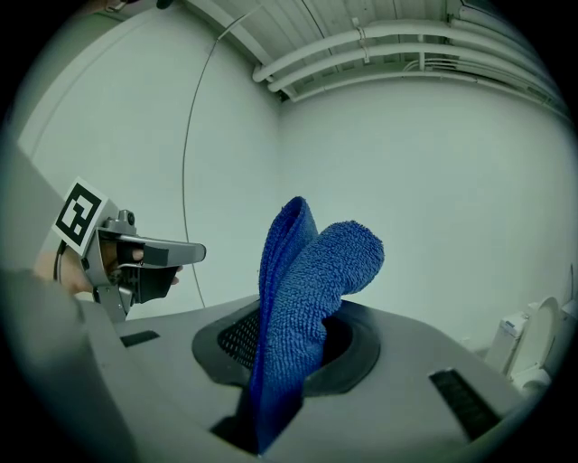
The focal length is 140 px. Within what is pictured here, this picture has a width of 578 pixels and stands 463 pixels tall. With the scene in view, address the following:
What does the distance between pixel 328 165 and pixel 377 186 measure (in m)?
0.423

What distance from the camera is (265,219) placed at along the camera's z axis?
104.4cm

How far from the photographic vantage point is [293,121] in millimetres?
1269

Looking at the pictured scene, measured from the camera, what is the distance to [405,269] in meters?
0.716

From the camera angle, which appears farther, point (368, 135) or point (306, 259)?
point (368, 135)

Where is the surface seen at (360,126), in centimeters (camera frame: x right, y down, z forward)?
(62.0, -88.6, 93.2)

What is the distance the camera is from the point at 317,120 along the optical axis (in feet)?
3.716

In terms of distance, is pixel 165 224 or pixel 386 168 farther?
pixel 386 168

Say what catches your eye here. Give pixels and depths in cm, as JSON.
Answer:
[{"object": "cloth", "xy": [307, 279], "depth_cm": 6.3}]

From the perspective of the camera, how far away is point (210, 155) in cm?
63.9

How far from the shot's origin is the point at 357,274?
7.0 cm

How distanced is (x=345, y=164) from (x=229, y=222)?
0.953m

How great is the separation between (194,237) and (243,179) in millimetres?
488

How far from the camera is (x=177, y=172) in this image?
19.37 inches

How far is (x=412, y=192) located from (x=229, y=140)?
1263mm

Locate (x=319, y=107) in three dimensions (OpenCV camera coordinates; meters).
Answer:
(0.321, -1.279, 1.137)

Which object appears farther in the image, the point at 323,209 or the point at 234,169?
the point at 323,209

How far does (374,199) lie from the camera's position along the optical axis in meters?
0.866
